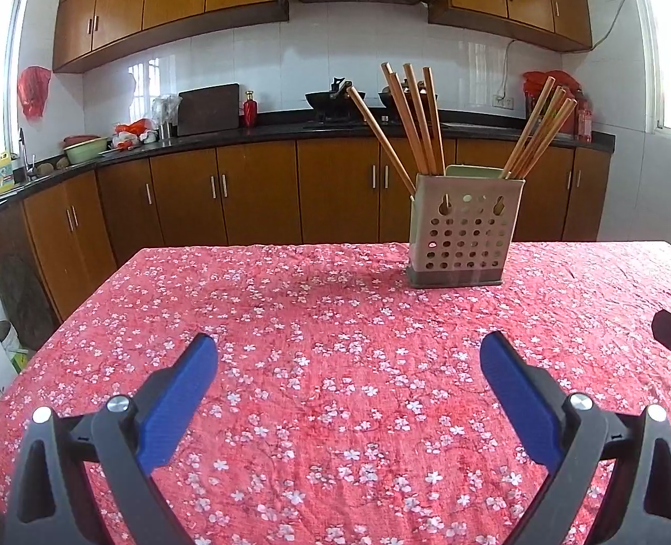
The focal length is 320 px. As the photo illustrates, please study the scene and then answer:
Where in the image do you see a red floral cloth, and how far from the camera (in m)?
(326, 351), 0.299 m

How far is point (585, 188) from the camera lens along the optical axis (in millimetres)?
1467

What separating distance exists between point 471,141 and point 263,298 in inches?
55.30

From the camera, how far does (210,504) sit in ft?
0.514

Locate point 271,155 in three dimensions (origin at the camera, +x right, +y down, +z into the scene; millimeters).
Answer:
(-296, -529, 1367)

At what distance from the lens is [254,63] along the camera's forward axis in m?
1.626

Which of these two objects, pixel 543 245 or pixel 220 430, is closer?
pixel 220 430

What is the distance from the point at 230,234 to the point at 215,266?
1151 mm

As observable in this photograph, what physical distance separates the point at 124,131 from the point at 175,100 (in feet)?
1.371

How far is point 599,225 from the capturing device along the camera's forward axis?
159.2 cm

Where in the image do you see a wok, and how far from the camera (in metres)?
(333, 100), 1.397 metres

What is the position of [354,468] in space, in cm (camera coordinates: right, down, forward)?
(1.1, 13.4, 18.8)

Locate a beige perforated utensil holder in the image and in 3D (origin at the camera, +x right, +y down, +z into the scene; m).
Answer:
(463, 232), at (0.153, -0.047, 0.357)

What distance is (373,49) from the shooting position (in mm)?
1607

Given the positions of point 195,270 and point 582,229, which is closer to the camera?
point 195,270

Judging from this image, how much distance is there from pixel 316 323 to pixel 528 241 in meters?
1.746

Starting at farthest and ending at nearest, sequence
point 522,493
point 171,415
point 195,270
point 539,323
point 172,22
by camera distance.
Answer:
point 172,22 > point 195,270 > point 539,323 > point 522,493 > point 171,415

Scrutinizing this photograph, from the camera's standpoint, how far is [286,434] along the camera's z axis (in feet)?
0.706

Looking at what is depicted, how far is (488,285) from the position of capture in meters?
0.389

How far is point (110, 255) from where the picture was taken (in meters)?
1.529
